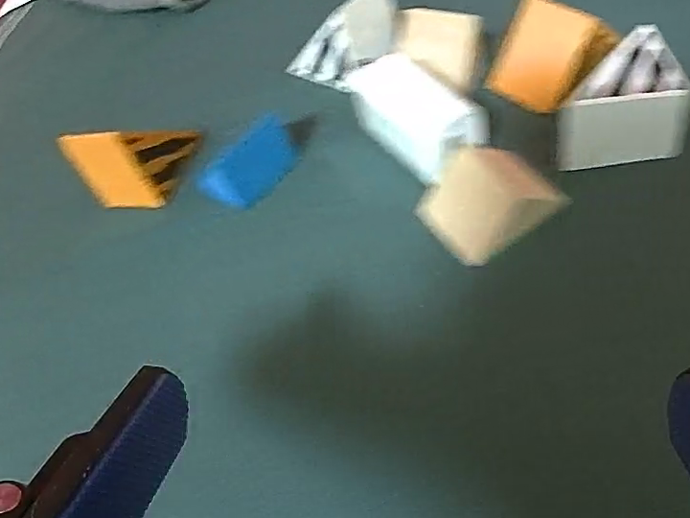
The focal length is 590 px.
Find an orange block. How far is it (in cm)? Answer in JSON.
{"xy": [546, 53], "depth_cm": 21.7}
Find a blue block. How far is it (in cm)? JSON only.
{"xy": [247, 169], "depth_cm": 20.0}
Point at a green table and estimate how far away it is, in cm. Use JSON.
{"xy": [427, 482], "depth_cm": 13.8}
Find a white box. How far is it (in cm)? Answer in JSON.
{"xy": [627, 117], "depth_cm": 18.1}
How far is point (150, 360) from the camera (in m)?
0.17
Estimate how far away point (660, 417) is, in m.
0.14
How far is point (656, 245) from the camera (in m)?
0.17
